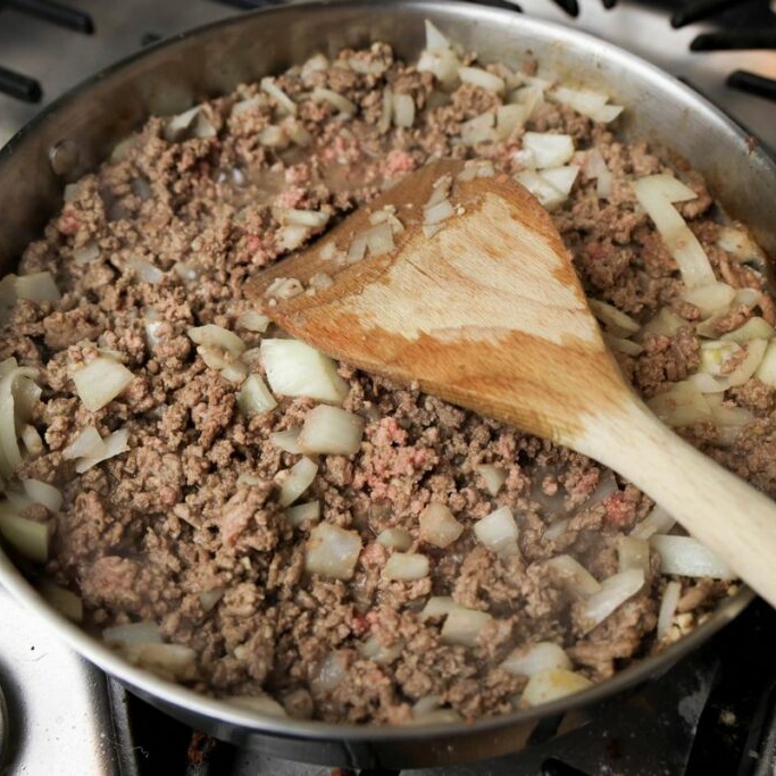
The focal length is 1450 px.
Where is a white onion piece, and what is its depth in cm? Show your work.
Location: (674, 230)
Opposite edges: (647, 177), (704, 284)
Apparent size = sqrt((704 - 647)**2 + (284 - 177)**2) = 121 px
Actual size ~ 3.9 cm
Depth = focal length * actual size / apparent size = 1450 * 3.9 / 121 = 46.7 cm
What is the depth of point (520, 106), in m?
0.496
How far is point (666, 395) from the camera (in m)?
0.435
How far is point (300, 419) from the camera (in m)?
0.430
